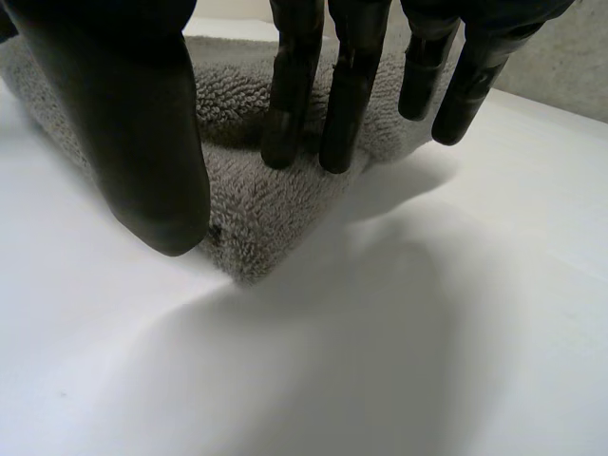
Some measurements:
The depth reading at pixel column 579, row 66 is 597 millimeters.
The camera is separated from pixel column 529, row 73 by 646 millimeters.
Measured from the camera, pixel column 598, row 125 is 571 millimeters away.
